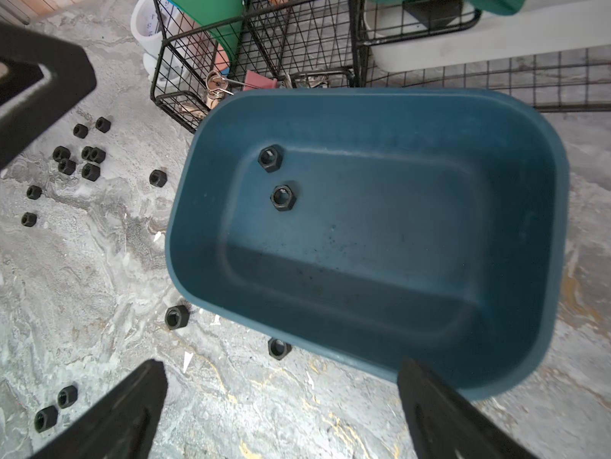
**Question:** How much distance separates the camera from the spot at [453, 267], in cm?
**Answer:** 20.5cm

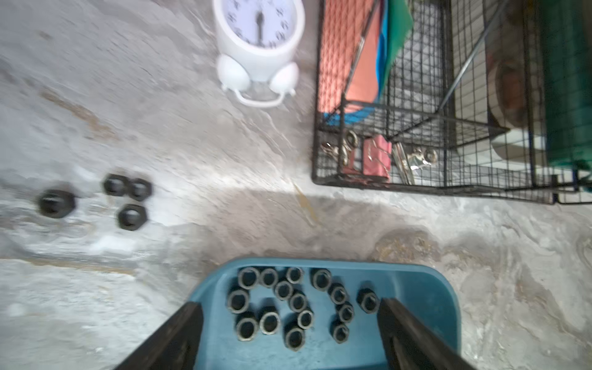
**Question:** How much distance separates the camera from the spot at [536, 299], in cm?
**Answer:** 29.8cm

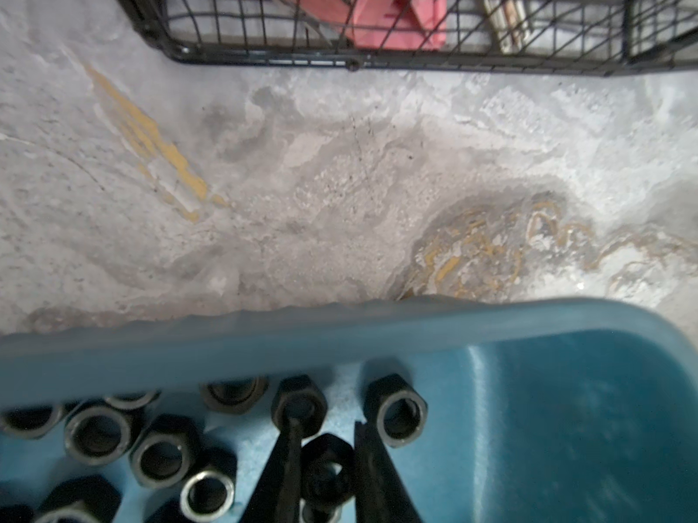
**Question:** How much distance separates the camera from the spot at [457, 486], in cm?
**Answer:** 13.2cm

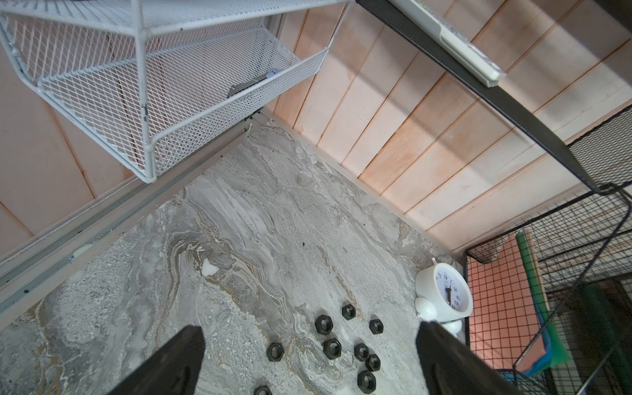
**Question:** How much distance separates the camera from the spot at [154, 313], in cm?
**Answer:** 23.6cm

